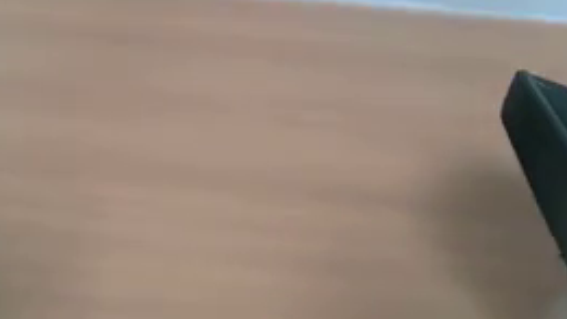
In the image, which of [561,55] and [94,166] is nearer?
[94,166]

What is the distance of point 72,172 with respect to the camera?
0.626 metres

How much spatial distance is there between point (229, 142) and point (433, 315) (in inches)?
9.65

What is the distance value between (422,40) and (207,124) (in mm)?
319

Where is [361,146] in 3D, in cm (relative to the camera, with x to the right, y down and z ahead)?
(7.5, -1.3, 71.7)

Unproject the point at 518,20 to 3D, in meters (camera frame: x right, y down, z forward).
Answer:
(0.298, -0.180, 0.947)

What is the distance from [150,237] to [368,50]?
0.379m

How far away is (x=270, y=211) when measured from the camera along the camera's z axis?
0.633 meters

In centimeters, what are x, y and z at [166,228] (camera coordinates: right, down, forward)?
(-10.1, 5.9, 59.7)

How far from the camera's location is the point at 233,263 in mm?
584

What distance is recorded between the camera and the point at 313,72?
795 millimetres

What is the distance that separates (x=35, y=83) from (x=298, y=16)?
33.4cm

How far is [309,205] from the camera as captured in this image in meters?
0.647

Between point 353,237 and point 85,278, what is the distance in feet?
0.757

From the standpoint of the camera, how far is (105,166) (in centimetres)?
63.7

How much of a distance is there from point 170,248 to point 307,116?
0.739 ft

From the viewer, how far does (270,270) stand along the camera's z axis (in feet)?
1.926

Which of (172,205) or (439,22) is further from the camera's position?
(439,22)

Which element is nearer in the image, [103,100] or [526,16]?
[103,100]

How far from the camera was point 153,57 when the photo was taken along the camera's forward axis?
768 mm

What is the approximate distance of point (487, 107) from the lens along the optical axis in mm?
780
